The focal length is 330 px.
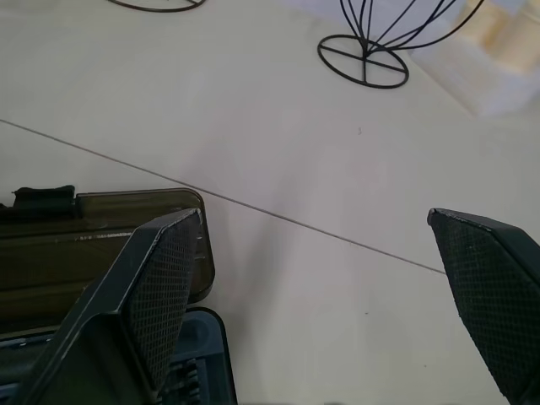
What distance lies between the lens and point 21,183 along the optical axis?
21.7 cm

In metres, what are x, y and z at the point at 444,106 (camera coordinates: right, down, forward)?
(0.229, -0.122, 0.424)

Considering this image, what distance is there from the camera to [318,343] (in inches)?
7.59

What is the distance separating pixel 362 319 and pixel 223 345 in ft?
0.29

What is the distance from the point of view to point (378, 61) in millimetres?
453

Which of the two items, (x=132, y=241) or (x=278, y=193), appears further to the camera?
(x=278, y=193)

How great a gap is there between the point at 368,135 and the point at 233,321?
23.9 centimetres

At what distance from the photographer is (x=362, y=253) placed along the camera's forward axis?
243 mm

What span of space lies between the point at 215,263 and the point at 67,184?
0.380 feet

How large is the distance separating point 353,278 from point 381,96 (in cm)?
26.4

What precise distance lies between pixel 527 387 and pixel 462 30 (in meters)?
0.44

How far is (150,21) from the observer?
1.295 feet

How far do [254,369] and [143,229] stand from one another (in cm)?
13.0

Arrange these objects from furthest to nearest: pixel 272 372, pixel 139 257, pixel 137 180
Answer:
pixel 137 180
pixel 272 372
pixel 139 257

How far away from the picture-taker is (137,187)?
237mm

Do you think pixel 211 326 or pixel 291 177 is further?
pixel 291 177

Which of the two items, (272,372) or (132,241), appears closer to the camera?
(132,241)

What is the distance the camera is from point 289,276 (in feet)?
0.72

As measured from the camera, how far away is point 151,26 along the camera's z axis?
38.7cm

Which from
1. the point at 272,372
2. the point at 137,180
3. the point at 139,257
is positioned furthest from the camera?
the point at 137,180

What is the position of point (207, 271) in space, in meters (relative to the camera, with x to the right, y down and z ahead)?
(-0.035, 0.043, 0.206)

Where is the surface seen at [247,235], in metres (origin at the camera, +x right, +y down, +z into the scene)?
(-0.012, 0.023, 0.232)

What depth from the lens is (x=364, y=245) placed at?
0.25m
